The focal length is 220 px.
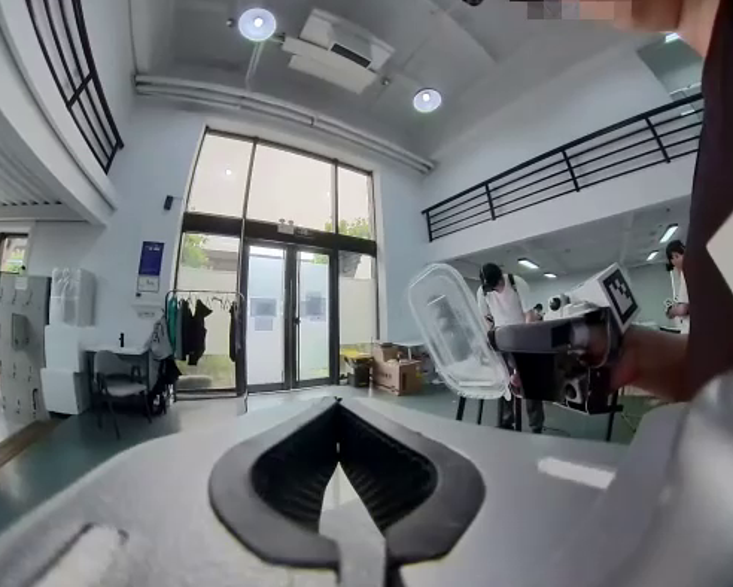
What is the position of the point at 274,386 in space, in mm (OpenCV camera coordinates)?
(-1371, 1446, 3121)

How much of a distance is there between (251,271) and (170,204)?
151.0cm

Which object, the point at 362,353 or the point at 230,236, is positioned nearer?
the point at 230,236

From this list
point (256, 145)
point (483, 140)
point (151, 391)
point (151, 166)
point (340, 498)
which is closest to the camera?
point (340, 498)

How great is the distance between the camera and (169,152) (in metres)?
2.196

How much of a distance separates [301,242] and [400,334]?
96.98 inches

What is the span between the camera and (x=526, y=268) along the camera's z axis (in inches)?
199.89

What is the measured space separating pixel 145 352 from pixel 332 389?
2.710 meters

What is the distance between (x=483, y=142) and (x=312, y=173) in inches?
138.40

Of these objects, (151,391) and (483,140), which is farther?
(483,140)

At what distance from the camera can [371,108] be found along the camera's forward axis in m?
4.042

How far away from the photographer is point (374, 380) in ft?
12.275

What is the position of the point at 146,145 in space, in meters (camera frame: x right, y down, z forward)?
(-3.116, -2.199, 1.971)

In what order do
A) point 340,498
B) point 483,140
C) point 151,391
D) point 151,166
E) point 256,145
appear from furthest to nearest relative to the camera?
point 483,140 > point 256,145 > point 151,166 > point 151,391 > point 340,498

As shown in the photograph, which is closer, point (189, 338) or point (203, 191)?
point (189, 338)

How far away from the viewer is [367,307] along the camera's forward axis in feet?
13.961

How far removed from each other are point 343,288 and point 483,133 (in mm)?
4265

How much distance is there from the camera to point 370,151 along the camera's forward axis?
4.280m

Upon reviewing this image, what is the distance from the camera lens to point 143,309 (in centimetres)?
197.4

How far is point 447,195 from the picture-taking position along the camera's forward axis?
4.606 meters

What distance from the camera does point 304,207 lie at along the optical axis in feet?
12.166

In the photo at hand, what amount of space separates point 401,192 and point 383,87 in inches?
87.98

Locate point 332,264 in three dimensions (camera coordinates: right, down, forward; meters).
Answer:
(-0.584, -0.515, 3.903)
